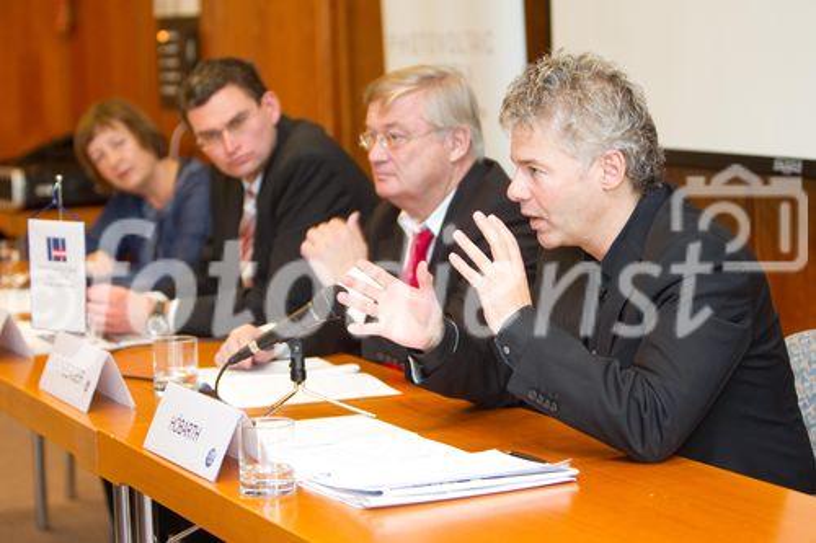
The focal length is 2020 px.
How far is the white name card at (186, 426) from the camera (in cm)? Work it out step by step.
Edges: (153, 415), (229, 446)
Actual size ≈ 13.6 cm
Size in pixels = √((229 − 153)² + (446 − 415)²) = 82 px
Depth = focal length × actual size ÷ size in pixels = 2020 × 13.6 ÷ 82 = 335.0 cm
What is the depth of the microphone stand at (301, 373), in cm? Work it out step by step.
Edges: (263, 414), (374, 415)
Actual size ≈ 19.8 cm
Size in pixels = √((374 − 263)² + (415 − 414)²) = 111 px
Depth = focal length × actual size ÷ size in pixels = 2020 × 19.8 ÷ 111 = 360.3 cm
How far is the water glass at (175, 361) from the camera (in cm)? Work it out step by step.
Edges: (160, 337), (160, 393)
Actual size ≈ 12.0 cm
Size in pixels = 393 − 337 = 56 px
Depth = focal length × actual size ÷ size in pixels = 2020 × 12.0 ÷ 56 = 432.9 cm
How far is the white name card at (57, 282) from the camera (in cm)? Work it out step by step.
Edges: (55, 219), (55, 333)
Actual size ≈ 27.0 cm
Size in pixels = 333 − 219 = 114 px
Depth = focal length × actual size ÷ size in pixels = 2020 × 27.0 ÷ 114 = 478.4 cm
